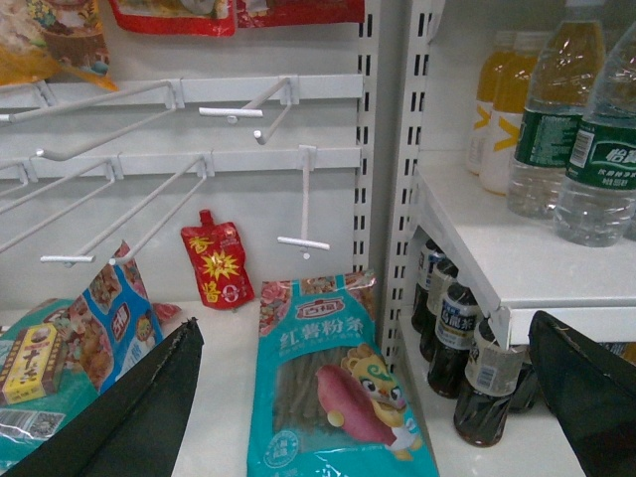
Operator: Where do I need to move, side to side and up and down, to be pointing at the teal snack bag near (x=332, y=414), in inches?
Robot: left by 0.1 / down by 12.7
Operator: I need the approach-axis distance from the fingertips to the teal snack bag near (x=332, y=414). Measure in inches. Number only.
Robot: 8.6
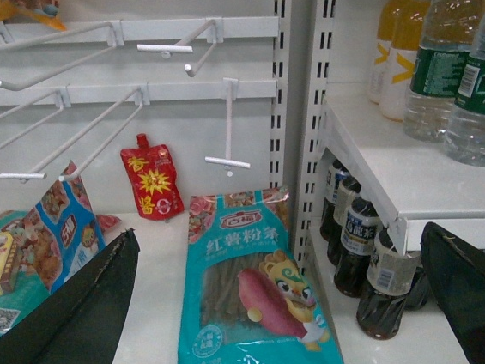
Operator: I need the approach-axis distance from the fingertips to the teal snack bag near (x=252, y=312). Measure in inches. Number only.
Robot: 8.6
